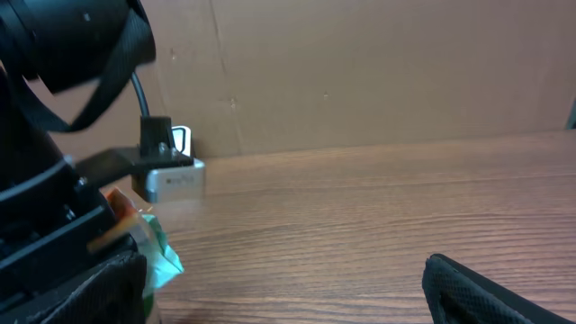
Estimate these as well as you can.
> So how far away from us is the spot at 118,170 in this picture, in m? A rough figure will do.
0.17 m.
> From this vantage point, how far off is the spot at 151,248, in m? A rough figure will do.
0.19 m.
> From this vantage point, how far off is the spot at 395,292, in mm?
290 mm.
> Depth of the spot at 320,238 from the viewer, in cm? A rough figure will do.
37 cm.
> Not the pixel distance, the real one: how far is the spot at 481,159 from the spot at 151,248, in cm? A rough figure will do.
54 cm.
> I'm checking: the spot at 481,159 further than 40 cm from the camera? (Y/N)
Y.
